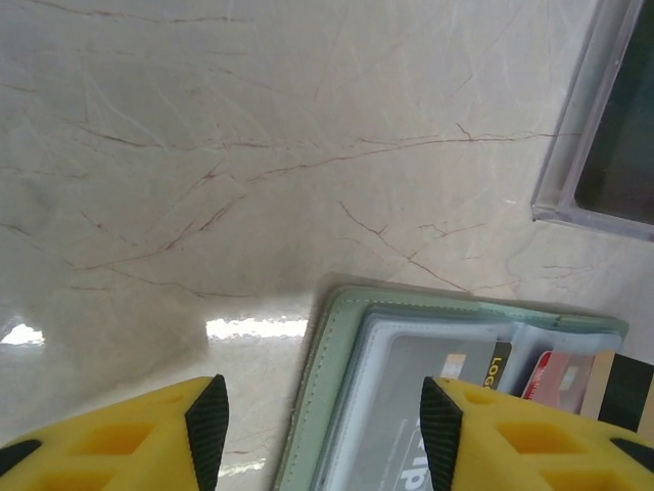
Distance from the grey card near [396, 388] to the point at [466, 261]? Reply in plain English.
approx 47 mm

Distance from the point at [534, 36] to the point at [338, 361]? Reply in plain English.
approx 113 mm

Distance from the point at [182, 402] to the point at [387, 107]? Reply in plain English.
approx 84 mm

